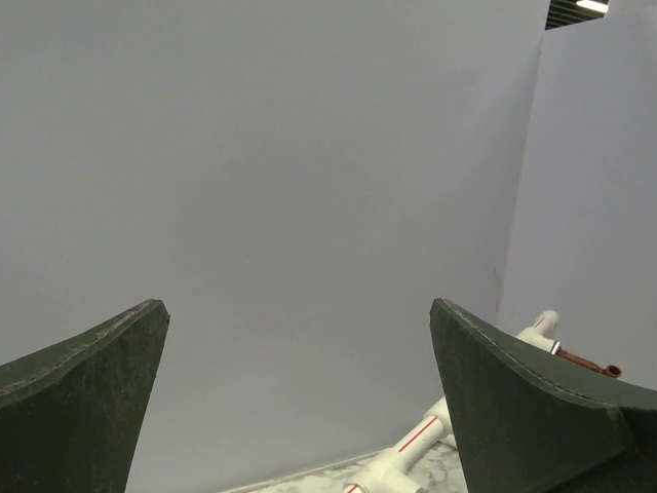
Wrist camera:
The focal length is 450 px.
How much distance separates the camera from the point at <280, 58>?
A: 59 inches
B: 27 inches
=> B
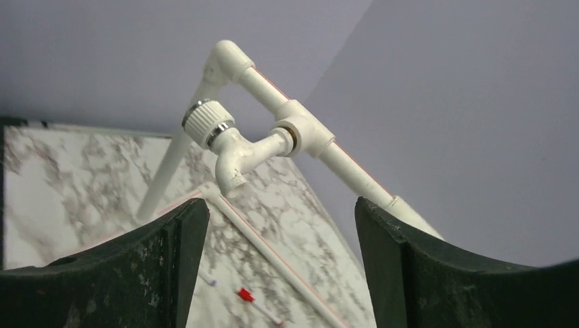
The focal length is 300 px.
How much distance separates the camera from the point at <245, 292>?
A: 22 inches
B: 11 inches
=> A
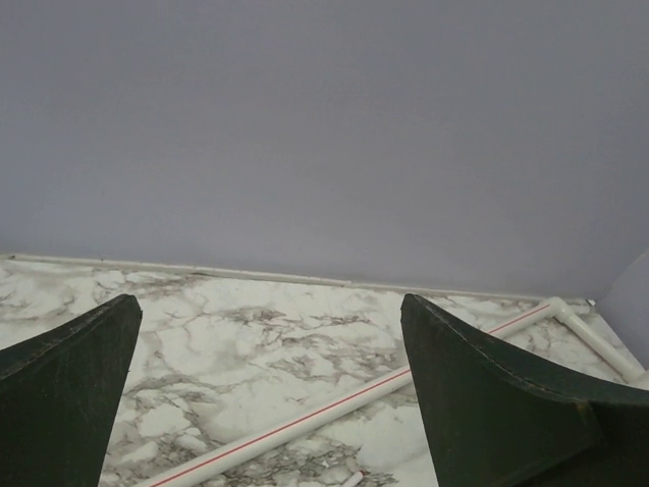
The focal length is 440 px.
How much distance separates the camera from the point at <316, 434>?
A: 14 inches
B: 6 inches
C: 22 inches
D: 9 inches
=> C
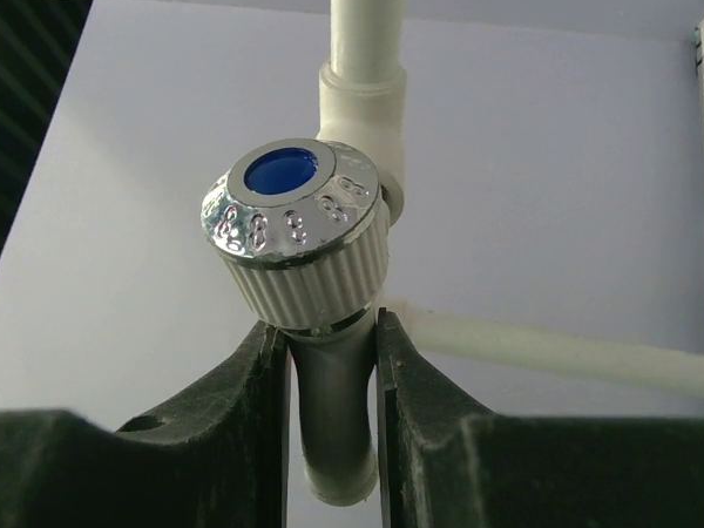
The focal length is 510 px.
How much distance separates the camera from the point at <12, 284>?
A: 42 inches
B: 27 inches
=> B
